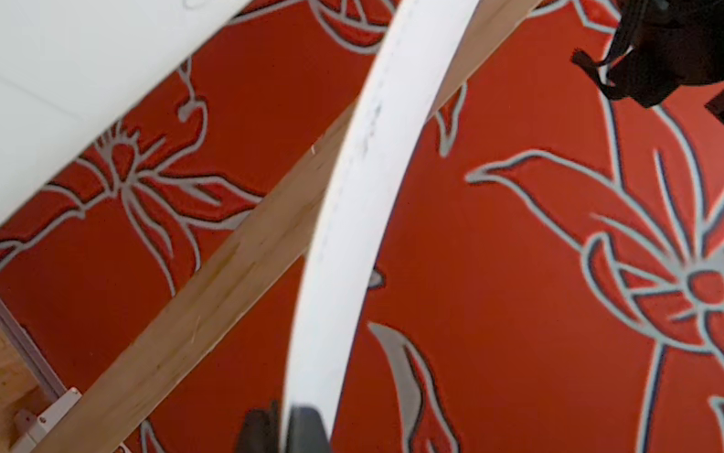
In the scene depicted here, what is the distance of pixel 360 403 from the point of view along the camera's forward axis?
0.610m

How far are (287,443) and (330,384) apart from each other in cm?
1.8

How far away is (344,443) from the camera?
2.025ft

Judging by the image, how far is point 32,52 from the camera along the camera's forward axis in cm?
6.1

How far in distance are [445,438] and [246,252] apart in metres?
0.390

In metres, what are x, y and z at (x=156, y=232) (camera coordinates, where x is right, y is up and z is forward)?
(-0.209, -0.005, 0.617)

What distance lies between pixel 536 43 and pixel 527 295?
0.675 ft

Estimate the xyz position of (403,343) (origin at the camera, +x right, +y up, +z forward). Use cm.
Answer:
(3.3, -9.3, 59.9)

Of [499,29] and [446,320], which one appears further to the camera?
[446,320]

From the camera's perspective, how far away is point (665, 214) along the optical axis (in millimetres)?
555

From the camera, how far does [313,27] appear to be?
575 mm

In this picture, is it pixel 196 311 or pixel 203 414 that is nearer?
pixel 196 311

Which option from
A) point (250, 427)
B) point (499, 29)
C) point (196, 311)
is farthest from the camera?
point (196, 311)

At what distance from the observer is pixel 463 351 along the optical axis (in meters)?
0.593

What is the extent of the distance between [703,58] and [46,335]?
2.064ft

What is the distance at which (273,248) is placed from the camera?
0.874 ft

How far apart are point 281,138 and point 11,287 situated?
1.092 ft

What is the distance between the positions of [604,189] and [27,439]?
0.501 metres

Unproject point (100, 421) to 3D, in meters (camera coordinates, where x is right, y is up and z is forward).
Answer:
(-0.121, -0.082, 0.292)

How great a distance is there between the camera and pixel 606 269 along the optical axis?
1.862ft

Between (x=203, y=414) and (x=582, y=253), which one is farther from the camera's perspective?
(x=203, y=414)

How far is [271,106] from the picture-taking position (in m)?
0.589

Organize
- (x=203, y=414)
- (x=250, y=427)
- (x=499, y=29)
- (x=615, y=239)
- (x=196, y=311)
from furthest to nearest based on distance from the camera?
(x=203, y=414), (x=615, y=239), (x=196, y=311), (x=499, y=29), (x=250, y=427)
